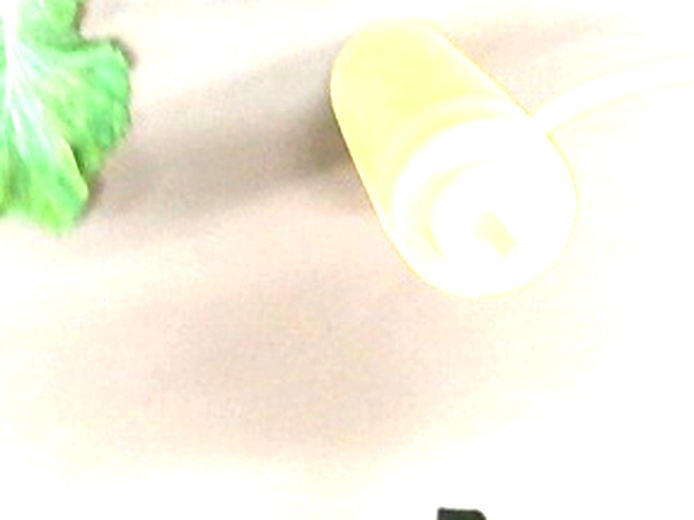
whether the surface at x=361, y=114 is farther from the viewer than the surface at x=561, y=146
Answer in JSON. {"result": false}
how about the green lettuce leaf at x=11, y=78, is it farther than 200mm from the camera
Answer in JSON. {"result": true}
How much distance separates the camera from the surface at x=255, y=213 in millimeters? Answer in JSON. {"result_mm": 487}
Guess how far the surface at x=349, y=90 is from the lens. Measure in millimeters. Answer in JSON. {"result_mm": 417}
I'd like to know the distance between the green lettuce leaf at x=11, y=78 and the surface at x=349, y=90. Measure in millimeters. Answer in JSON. {"result_mm": 158}
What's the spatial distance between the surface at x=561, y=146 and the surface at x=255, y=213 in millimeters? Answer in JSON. {"result_mm": 161}
